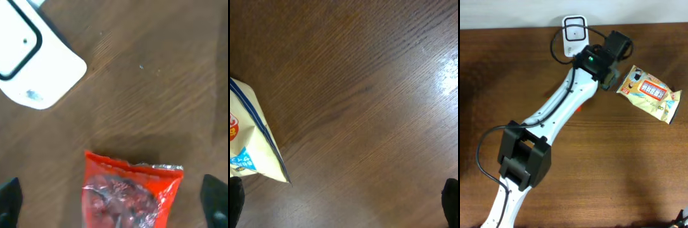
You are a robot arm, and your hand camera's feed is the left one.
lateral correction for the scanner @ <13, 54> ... 109 mm left
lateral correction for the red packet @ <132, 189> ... 21 mm right
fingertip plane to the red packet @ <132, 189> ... 83 mm
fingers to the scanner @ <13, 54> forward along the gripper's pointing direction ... 161 mm
